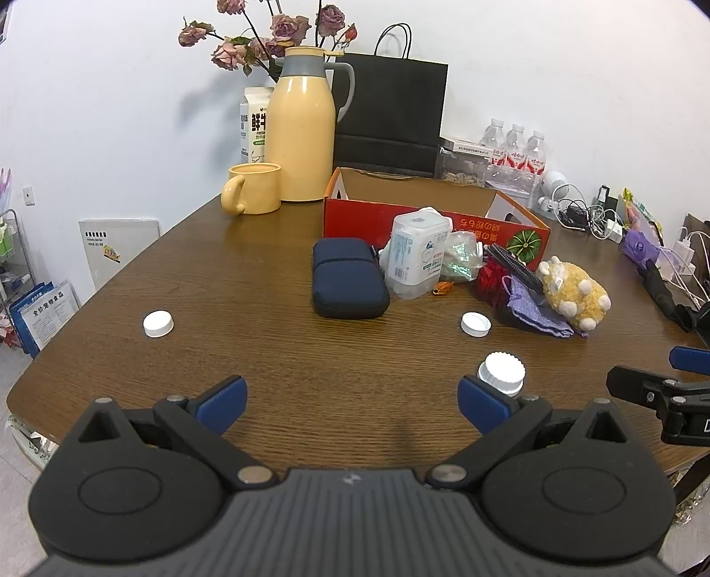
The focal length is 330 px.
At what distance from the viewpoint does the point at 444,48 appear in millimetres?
640

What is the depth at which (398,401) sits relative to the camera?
233 mm

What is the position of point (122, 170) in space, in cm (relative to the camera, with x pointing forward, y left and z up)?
(84.7, 76.5, 41.8)

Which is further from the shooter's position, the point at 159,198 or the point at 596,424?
the point at 159,198

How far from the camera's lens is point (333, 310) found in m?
0.303

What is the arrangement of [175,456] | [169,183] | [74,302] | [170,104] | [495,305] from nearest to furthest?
[175,456] < [495,305] < [170,104] < [169,183] < [74,302]

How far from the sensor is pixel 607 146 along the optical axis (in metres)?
0.702

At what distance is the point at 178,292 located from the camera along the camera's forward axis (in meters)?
0.328

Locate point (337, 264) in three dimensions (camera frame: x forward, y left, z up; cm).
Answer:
(34.7, 1.6, 3.3)

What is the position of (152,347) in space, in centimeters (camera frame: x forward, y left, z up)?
(25.1, 17.7, -4.5)

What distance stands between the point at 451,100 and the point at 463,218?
1.676ft

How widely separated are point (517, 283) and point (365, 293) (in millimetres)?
168

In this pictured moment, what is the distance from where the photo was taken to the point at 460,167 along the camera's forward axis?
69.0cm

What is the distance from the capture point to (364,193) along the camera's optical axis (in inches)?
24.51

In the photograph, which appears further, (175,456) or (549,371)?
(549,371)

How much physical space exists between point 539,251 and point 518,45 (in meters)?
0.636

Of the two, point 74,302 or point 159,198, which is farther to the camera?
point 74,302

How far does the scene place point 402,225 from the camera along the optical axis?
0.321 meters

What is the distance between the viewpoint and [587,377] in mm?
259

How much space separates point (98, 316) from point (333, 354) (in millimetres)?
256

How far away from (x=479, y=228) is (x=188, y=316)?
0.371 metres

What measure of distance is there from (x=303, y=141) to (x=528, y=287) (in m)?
0.460

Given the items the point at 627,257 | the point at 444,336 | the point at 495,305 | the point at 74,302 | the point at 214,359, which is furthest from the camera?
the point at 74,302
